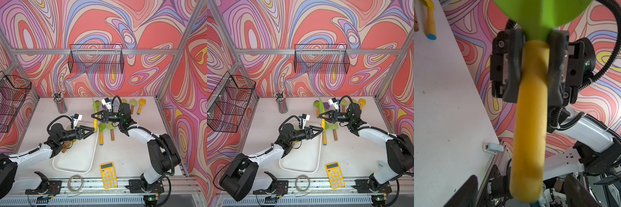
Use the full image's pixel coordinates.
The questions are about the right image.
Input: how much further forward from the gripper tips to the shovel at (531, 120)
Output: Still 1 cm.
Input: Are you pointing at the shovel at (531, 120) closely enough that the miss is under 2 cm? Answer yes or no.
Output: No.
